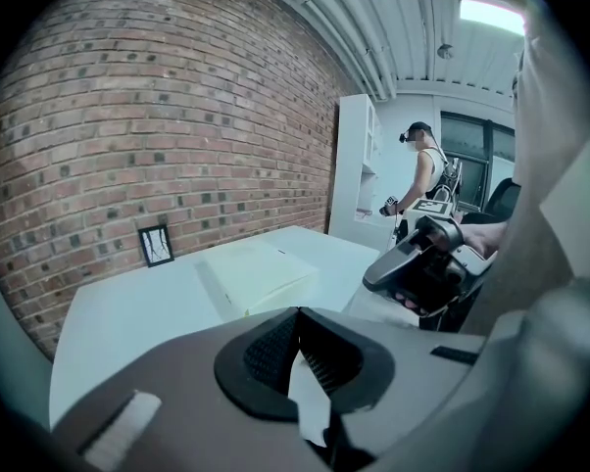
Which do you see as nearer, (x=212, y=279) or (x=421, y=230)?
(x=421, y=230)

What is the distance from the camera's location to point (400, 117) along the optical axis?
1.663 meters

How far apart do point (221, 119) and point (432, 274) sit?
2.845 ft

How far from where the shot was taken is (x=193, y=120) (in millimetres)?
447

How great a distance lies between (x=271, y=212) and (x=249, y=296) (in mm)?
705

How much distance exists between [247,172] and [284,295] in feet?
2.143

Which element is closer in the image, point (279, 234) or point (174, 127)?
point (174, 127)

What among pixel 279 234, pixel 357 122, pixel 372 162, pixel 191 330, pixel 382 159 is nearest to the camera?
pixel 191 330

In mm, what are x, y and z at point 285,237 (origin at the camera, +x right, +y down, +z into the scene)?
(-54, 9, 863)

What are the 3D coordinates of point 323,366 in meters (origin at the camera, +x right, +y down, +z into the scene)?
(0.019, 0.085, 0.077)

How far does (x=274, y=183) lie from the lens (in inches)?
35.29

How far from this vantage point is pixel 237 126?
60.2 cm

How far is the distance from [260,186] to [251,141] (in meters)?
0.251

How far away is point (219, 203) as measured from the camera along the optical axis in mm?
655

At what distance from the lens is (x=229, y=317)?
0.315 meters

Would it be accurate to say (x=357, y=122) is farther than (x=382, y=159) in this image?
No

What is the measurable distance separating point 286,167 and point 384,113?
2.321 m

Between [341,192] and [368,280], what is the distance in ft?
4.309

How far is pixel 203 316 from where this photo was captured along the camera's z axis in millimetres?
305

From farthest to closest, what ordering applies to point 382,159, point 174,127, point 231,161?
1. point 382,159
2. point 231,161
3. point 174,127

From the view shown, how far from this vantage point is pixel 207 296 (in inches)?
14.61

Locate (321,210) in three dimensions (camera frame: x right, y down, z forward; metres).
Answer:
(0.267, -0.258, 1.441)

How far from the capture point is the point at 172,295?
0.348 m
